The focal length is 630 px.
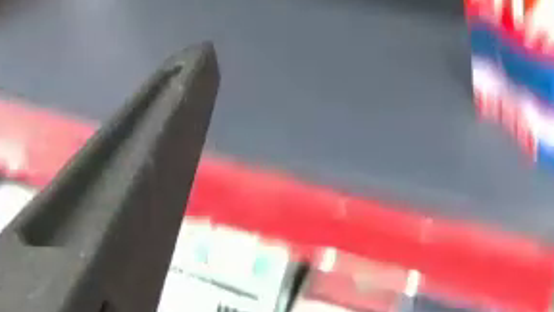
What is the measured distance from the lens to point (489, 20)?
26.1 cm

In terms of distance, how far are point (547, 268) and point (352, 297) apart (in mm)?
414

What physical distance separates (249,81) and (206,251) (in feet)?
1.249

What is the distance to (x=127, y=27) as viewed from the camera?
42.5cm

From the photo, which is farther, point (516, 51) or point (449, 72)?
point (449, 72)

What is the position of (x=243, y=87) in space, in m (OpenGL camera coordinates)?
(-0.018, 0.039, -0.369)

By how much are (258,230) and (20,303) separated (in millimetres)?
273

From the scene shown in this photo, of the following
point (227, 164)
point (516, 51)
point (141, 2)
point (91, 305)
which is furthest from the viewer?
point (141, 2)

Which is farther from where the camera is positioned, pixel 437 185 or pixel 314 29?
pixel 314 29

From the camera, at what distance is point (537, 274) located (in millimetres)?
283

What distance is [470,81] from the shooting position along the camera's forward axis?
1.134ft

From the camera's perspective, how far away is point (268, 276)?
68.8 cm

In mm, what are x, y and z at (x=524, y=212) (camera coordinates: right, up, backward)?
(115, -28, -288)

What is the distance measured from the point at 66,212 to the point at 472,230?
0.755 ft

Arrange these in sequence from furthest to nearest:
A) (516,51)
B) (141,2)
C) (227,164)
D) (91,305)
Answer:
(141,2) → (227,164) → (516,51) → (91,305)

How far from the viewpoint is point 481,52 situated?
0.944 ft

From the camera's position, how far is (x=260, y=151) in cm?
33.8

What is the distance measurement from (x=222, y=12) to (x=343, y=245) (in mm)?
176

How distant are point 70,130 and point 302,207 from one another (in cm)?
14.7

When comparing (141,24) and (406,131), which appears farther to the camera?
(141,24)

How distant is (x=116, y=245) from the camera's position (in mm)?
93

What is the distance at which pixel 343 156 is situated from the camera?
325 millimetres

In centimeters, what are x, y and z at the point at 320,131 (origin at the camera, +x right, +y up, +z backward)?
(2.3, 1.3, -33.8)
